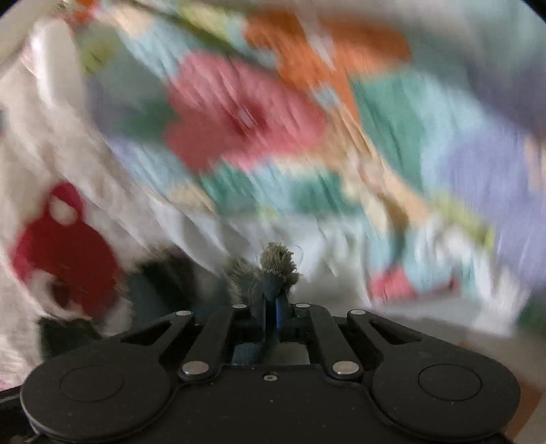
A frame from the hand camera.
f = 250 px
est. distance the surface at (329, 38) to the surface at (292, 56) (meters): 0.07
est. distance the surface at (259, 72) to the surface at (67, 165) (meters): 0.27
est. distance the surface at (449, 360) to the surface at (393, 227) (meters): 0.13
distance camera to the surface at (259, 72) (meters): 0.21
